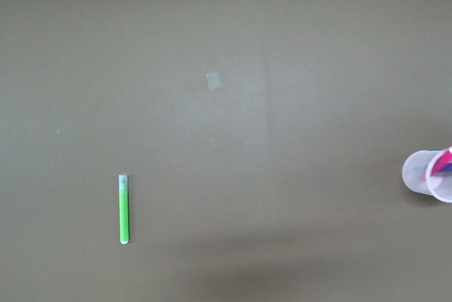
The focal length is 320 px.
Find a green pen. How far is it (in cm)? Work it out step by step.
Location: (125, 210)
Endpoints: (123, 174), (124, 243)
Span in pixels = √((124 − 123)² + (243 − 174)²) = 69 px
Real span ≈ 13.3 cm
Distance = focal length × real span / span in pixels = 320 × 13.3 / 69 = 61.7 cm
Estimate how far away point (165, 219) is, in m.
0.614
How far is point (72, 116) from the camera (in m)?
0.584
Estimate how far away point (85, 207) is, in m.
0.607
